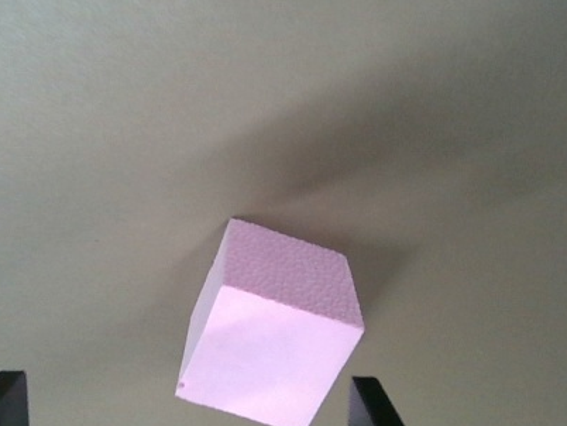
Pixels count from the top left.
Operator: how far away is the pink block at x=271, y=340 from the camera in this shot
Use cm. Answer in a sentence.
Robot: The camera sees the pink block at x=271, y=340 at a depth of 22.2 centimetres.
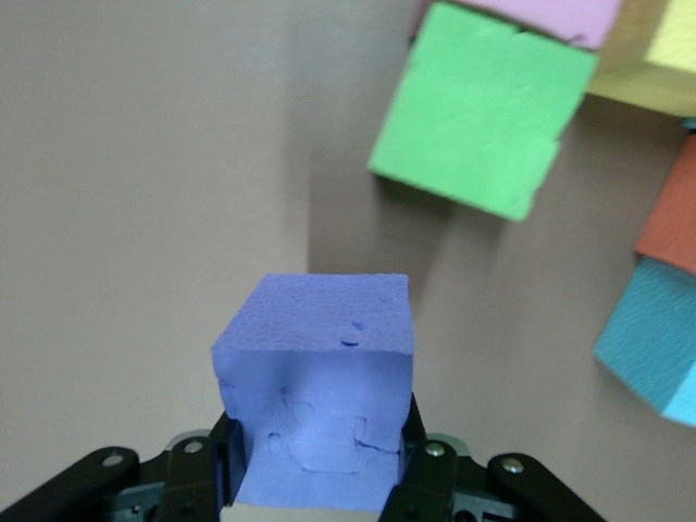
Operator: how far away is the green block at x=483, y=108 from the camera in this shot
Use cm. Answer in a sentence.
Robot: The camera sees the green block at x=483, y=108 at a depth of 14.7 centimetres.
